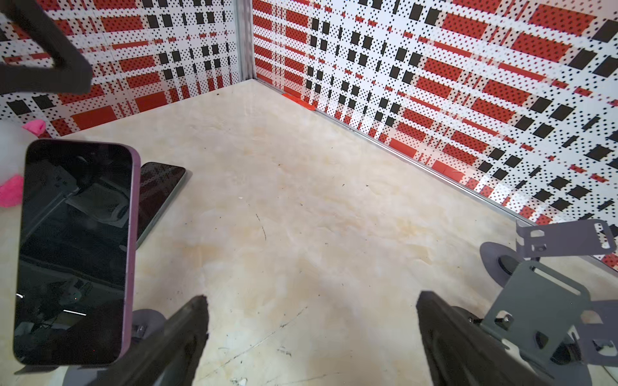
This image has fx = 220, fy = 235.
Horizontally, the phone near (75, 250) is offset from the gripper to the left.
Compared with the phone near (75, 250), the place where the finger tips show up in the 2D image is lower.
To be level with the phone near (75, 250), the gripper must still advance 2.2 inches.
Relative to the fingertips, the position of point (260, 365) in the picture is lower.
